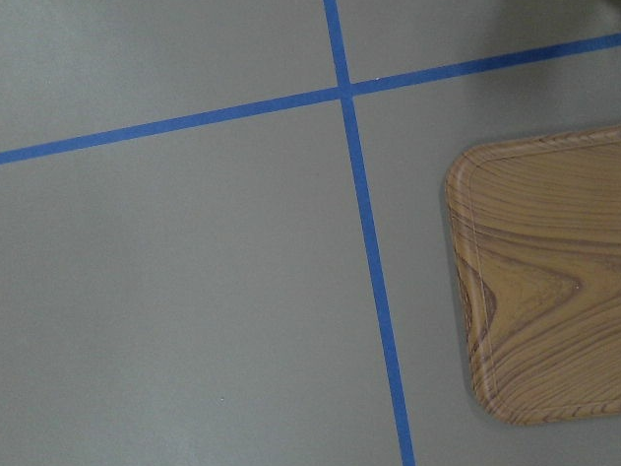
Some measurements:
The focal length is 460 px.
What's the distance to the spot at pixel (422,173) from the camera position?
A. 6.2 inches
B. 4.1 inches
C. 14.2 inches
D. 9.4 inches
C
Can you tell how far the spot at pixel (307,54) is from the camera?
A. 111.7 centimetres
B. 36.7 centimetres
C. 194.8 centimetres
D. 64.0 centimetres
B
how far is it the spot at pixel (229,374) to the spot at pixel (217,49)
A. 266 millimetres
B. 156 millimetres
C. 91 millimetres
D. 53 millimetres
A
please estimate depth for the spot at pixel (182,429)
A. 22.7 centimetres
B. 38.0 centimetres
B
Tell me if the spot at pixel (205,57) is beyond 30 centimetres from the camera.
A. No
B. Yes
B
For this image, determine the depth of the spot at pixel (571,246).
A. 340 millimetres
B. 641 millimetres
A
